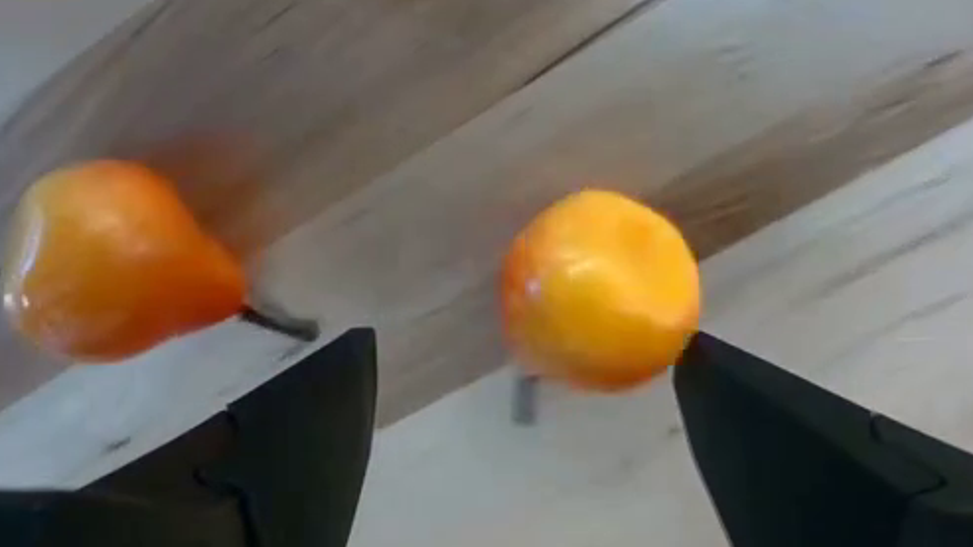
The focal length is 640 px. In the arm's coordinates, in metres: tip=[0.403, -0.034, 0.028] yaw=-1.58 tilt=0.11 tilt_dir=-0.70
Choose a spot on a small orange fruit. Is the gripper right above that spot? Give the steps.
Small orange fruit: pixel (600, 275)
Where the gripper would land: (525, 363)
Offset right in the image: about 0.009 m
Offset up in the image: about 0.019 m
Image right, in the arm's axes = (cos(yaw), sin(yaw)) = (cos(-1.58), sin(-1.58)) = (-0.009, -1.000)
Image up, in the arm's axes = (-sin(yaw), cos(yaw)) = (1.000, -0.009)
Move = offset right * image right + offset up * image up = 0.009 * (-0.009, -1.000) + 0.019 * (1.000, -0.009) = (0.019, -0.009) m
New position = tip + move = (0.403, -0.034) + (0.019, -0.009) = (0.422, -0.043) m
Length of the move = sqrt(0.019^2 + (-0.009)^2) = 0.021 m
Lined up (within 0.02 m)? 0.021 >= 0.02, so no
